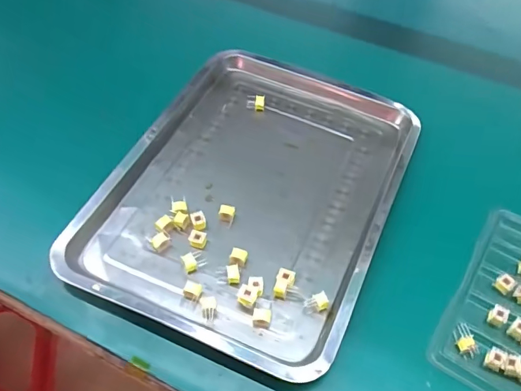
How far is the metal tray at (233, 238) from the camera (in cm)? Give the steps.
Endpoints: (53, 242), (339, 348)
Actual span ≈ 34.8 cm
Apparent span = √((339 - 53)² + (348 - 242)²) = 305 px
Focal length ≈ 440 px
Depth = focal length × actual span / apparent span = 440 × 34.8 / 305 = 50.2 cm
